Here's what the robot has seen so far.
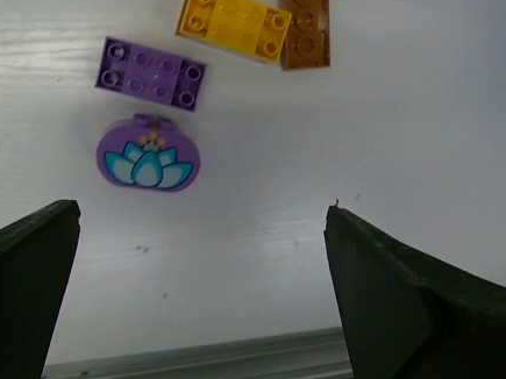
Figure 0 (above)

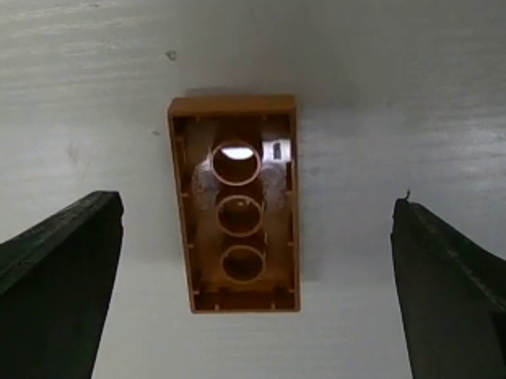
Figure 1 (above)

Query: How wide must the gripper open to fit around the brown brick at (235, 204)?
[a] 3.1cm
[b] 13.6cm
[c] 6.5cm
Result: a
